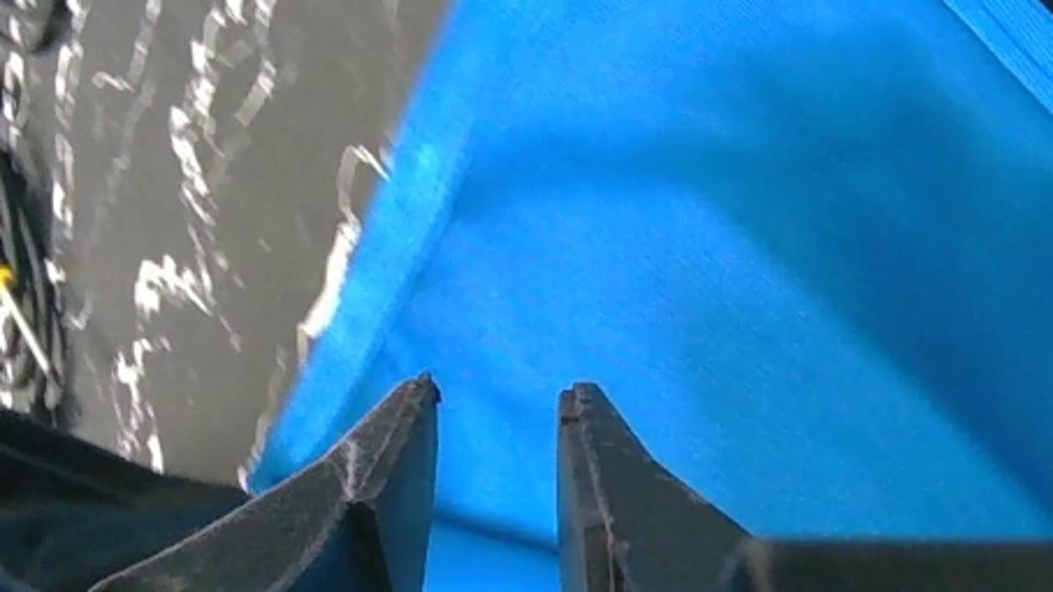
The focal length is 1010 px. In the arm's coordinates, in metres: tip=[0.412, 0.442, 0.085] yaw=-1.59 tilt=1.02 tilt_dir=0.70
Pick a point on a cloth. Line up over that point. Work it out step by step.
Cloth: at (789, 198)
Where the gripper would land: (736, 336)
Offset right in the picture ≈ 0.011 m
Offset up in the picture ≈ 0.027 m
Picture right, in the arm's axes = (cos(yaw), sin(yaw)) = (cos(-1.59), sin(-1.59)) = (-0.019, -1.000)
Picture up, in the arm's axes = (-sin(yaw), cos(yaw)) = (1.000, -0.019)
Move = offset right × picture right + offset up × picture up = 0.011 × (-0.019, -1.000) + 0.027 × (1.000, -0.019) = (0.027, -0.012) m
Goal = tip + move = (0.412, 0.442) + (0.027, -0.012) = (0.439, 0.430) m
Length of the move = √(0.027² + (-0.012)²) = 0.030 m
Lined up to begin with (within 0.02 m)? 0.030 ≥ 0.02, so no
